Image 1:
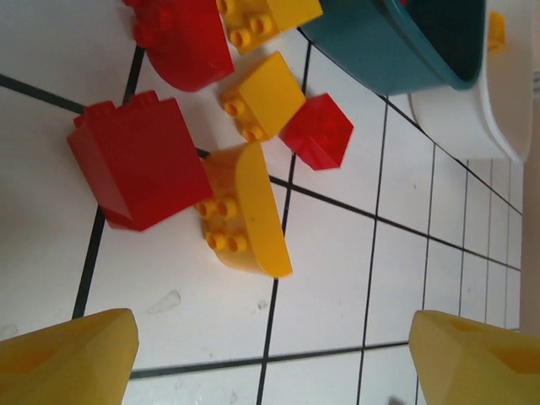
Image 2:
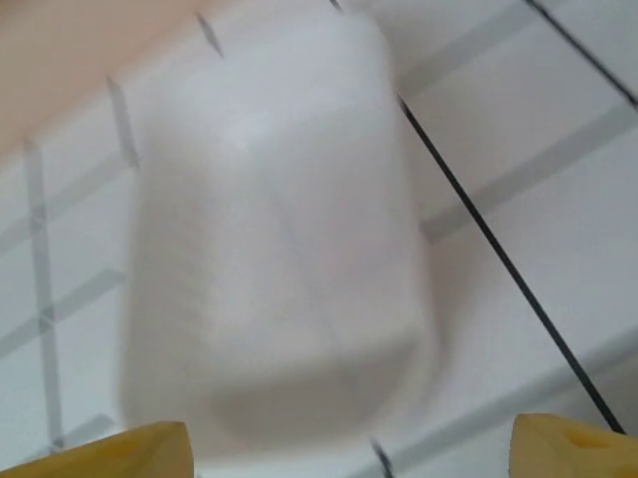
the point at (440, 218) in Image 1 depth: 35 cm
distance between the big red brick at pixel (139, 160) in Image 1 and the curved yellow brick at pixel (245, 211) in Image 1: 5 cm
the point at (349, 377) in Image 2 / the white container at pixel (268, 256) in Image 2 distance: 10 cm
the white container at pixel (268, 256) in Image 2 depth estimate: 34 cm
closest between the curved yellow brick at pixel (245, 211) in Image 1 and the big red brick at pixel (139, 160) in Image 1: the big red brick
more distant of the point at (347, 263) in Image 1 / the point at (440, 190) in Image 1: the point at (440, 190) in Image 1
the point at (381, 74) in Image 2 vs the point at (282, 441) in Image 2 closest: the point at (282, 441) in Image 2
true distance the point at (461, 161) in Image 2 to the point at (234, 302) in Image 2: 16 cm
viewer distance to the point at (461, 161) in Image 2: 31 cm
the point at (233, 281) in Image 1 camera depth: 17 cm
